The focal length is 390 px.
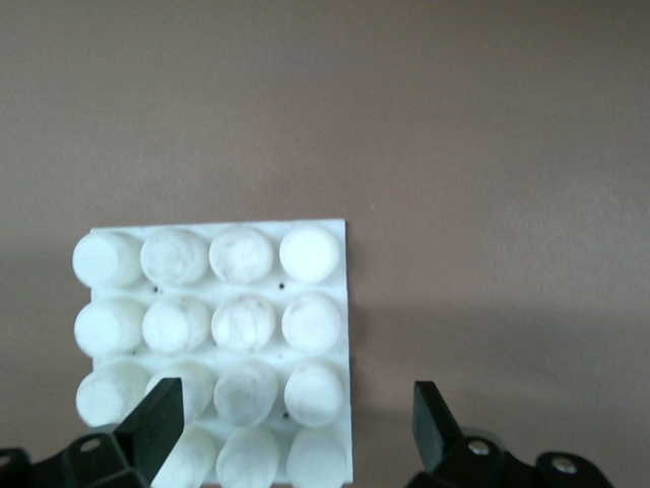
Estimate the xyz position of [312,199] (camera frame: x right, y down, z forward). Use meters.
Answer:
(-0.008, -0.023, 0.196)

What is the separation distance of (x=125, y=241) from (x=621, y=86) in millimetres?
250

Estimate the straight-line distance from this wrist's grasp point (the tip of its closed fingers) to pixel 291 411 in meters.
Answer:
0.019

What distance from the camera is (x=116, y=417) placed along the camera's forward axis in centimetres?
17.3

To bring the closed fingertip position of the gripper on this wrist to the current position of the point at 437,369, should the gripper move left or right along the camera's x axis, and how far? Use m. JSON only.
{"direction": "right", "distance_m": 0.064}

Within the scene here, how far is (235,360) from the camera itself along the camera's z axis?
19.0 cm

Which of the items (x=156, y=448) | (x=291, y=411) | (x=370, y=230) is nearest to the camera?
(x=156, y=448)

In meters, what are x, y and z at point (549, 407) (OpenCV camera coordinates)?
(0.108, 0.078, 0.189)

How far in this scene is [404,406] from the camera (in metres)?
0.192

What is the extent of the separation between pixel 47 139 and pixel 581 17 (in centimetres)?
27.7

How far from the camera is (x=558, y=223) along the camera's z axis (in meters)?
0.191

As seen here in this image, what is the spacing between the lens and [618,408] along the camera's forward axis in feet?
0.614

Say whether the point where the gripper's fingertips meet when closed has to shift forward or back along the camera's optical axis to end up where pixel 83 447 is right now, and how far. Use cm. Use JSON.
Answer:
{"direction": "back", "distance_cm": 6.1}

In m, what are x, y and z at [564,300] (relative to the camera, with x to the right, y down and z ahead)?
(0.115, 0.027, 0.190)

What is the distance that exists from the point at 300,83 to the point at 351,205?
67mm

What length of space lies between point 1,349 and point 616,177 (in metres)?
0.322

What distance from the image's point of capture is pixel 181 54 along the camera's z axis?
20.0 cm

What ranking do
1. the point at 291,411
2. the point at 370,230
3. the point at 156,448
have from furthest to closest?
the point at 370,230 > the point at 291,411 > the point at 156,448

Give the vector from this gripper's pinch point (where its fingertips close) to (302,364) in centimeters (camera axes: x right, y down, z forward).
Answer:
(-0.1, -0.3, 2.2)

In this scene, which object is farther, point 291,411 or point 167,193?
point 167,193

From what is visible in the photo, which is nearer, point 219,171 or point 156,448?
point 156,448

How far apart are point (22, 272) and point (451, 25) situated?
252 mm

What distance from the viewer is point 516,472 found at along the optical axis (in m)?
0.101

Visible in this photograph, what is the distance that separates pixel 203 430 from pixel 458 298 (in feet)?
0.461

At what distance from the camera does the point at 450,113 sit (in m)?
0.194

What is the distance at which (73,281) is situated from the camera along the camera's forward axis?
0.201 meters

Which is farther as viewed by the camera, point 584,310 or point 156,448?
point 584,310
